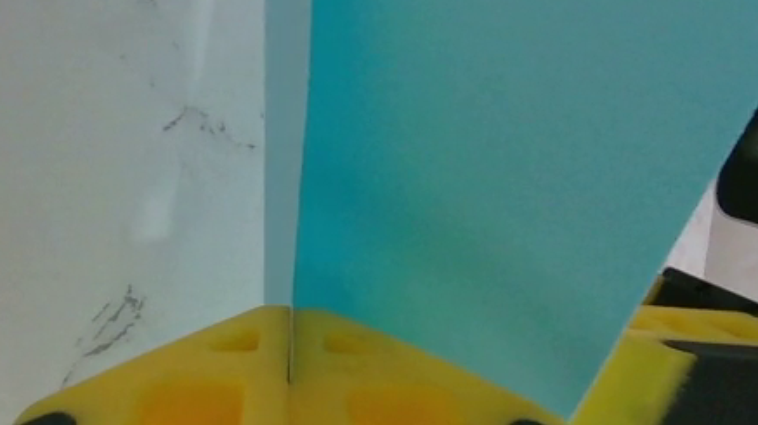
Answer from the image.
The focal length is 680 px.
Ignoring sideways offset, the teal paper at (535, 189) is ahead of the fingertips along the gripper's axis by 2.1 centimeters.
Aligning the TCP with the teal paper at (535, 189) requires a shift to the right.
